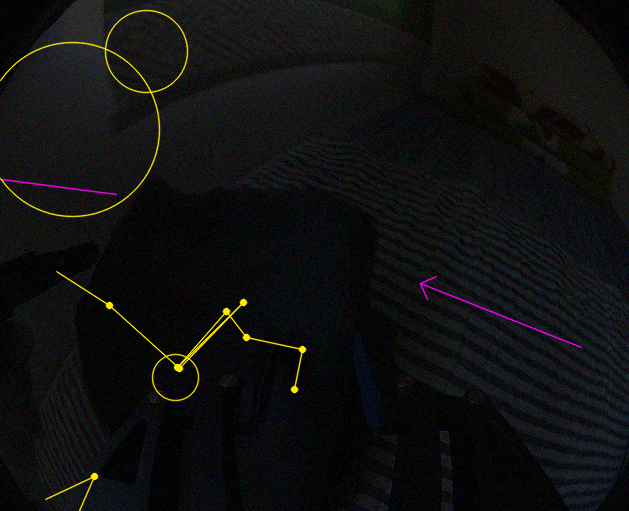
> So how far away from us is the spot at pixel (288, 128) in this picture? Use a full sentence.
From the viewpoint of this photo, the spot at pixel (288, 128) is 44.8 centimeters away.
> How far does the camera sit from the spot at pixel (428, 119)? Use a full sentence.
The spot at pixel (428, 119) has a depth from the camera of 70.6 centimeters.
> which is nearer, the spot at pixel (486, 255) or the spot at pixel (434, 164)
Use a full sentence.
Out of the spot at pixel (486, 255) and the spot at pixel (434, 164), closest to the camera is the spot at pixel (486, 255).
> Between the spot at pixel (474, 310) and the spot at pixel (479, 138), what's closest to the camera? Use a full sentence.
Of the spot at pixel (474, 310) and the spot at pixel (479, 138), the lower depth value goes to the spot at pixel (474, 310).
